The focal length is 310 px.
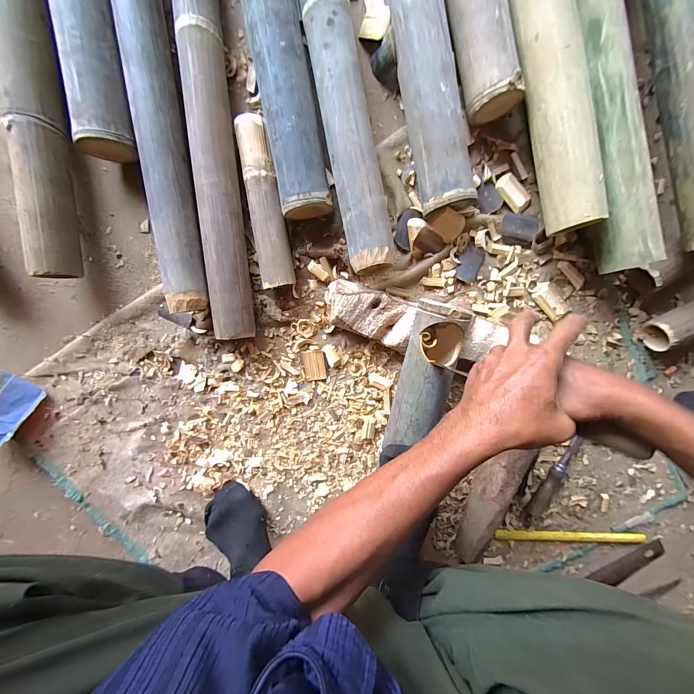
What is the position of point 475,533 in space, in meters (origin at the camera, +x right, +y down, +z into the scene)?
(0.219, 0.318, 0.521)

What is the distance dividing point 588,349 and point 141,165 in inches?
29.99

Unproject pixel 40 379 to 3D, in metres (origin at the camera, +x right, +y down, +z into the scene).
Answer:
(-0.502, 0.052, 0.500)

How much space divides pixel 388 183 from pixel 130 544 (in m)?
0.76

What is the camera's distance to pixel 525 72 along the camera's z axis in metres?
0.42

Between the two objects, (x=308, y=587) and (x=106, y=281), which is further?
(x=106, y=281)

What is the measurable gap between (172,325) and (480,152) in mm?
571

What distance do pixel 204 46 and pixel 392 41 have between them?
25.2 centimetres

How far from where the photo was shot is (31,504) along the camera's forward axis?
1.761ft

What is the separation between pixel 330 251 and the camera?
0.48 meters

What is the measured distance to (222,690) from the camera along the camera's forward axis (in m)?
0.17

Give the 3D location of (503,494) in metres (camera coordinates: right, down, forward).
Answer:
(0.257, 0.242, 0.501)

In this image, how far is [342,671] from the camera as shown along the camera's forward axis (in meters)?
0.19

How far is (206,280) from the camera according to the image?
45.9 centimetres

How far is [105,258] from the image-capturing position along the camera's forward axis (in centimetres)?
49.2

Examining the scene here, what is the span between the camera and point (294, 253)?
1.636 ft

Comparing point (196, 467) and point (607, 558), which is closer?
point (196, 467)

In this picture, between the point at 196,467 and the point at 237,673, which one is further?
the point at 196,467

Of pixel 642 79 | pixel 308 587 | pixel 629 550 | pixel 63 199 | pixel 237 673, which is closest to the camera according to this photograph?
pixel 237 673

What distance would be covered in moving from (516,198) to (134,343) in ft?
2.18

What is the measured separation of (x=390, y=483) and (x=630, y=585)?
2.360 feet

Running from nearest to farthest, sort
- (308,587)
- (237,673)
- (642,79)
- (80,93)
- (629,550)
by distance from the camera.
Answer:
1. (237,673)
2. (308,587)
3. (80,93)
4. (642,79)
5. (629,550)

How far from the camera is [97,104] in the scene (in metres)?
0.40
